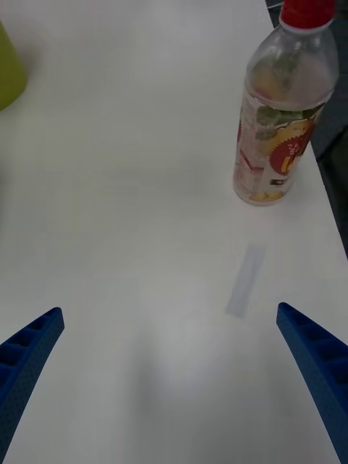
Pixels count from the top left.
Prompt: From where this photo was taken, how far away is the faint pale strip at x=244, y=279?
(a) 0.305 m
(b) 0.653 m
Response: (a) 0.305 m

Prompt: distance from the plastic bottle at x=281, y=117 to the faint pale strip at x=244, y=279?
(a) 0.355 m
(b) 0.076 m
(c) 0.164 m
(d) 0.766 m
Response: (c) 0.164 m

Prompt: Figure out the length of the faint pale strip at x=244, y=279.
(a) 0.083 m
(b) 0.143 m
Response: (a) 0.083 m

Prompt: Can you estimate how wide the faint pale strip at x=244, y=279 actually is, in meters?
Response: 0.019 m.

